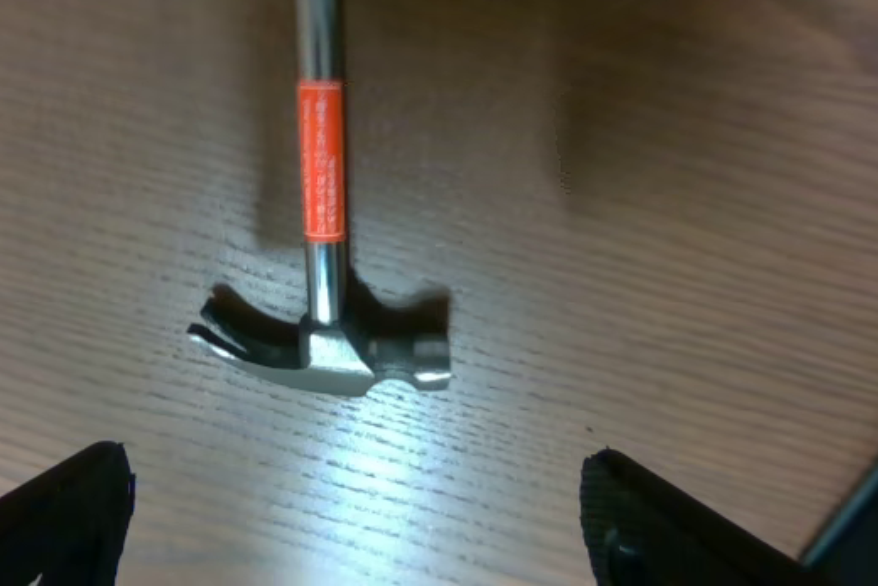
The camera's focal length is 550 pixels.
The gap between the jaw tips and the hammer seen at (357,343) is about four centimetres.
